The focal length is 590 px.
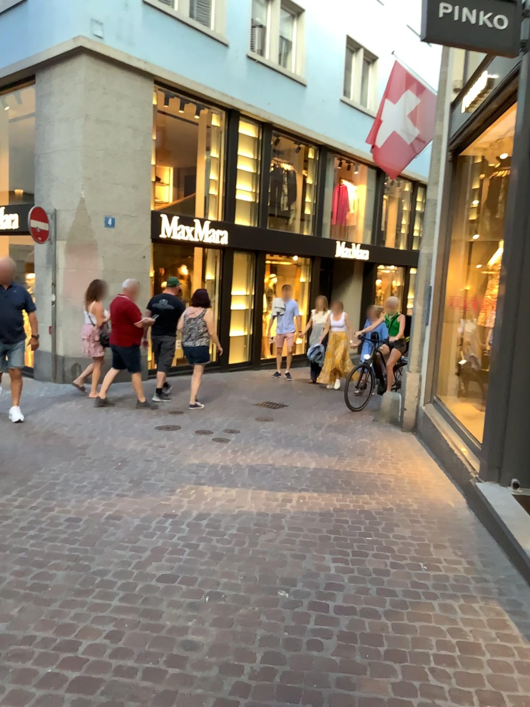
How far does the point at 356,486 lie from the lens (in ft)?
14.9

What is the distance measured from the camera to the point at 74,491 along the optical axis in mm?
4062

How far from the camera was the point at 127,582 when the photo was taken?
279 cm

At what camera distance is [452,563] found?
3.18m

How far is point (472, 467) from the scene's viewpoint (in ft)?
14.9

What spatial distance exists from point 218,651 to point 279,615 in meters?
0.37

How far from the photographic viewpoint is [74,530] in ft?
11.1

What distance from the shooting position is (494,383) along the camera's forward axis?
4.11 m

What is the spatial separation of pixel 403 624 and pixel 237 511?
5.09ft

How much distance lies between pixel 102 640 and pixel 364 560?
145 cm

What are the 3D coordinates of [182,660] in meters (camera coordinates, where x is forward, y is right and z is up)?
(2.21, -0.31, -1.17)

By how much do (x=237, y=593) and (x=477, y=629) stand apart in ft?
3.46

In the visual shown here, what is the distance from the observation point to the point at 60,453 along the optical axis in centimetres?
496

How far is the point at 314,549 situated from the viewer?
130 inches

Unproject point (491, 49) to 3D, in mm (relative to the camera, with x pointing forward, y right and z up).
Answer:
(3773, 1451, 1888)

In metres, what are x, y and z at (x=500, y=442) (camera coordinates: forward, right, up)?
(4.03, 1.61, -0.66)
